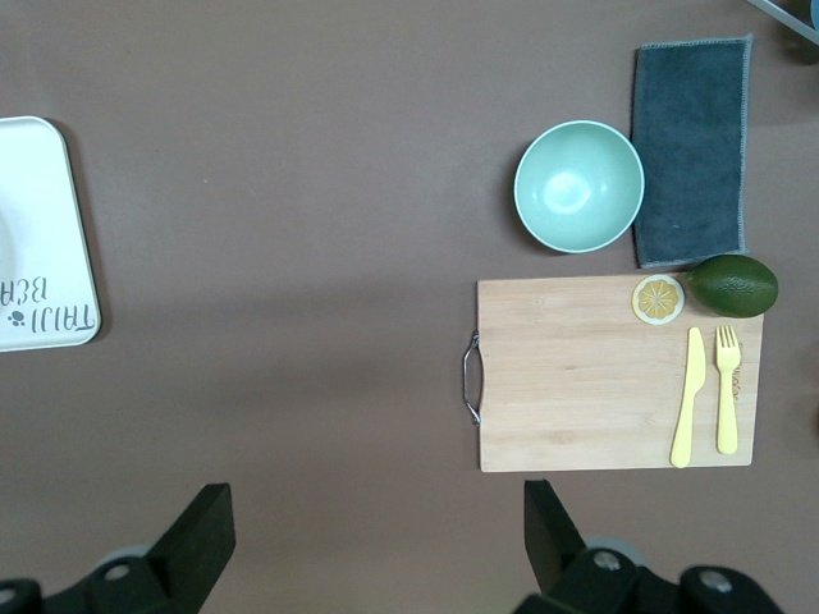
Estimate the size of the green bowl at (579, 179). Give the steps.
Physical size: about 13.6 cm
Opposite edges: (579, 120), (579, 252)
Apparent size = 252 - 120 = 132 px
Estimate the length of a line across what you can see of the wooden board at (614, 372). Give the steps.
Physical size: about 32.3 cm
Opposite edges: (483, 375), (757, 369)
Apparent size = sqrt((757 - 483)^2 + (375 - 369)^2) = 274 px
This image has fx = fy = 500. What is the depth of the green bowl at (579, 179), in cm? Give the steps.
Depth = focal length * physical size / apparent size = 500 * 13.6 / 132 = 51.5 cm
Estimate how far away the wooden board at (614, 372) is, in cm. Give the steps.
Depth = focal length * physical size / apparent size = 500 * 32.3 / 274 = 58.9 cm
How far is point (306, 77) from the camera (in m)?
0.542
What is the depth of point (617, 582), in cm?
9.7
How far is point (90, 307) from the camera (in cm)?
58.7
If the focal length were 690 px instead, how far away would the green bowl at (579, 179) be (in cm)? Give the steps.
Depth = focal length * physical size / apparent size = 690 * 13.6 / 132 = 71.1 cm
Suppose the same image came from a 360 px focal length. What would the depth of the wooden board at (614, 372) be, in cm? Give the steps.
Depth = focal length * physical size / apparent size = 360 * 32.3 / 274 = 42.4 cm
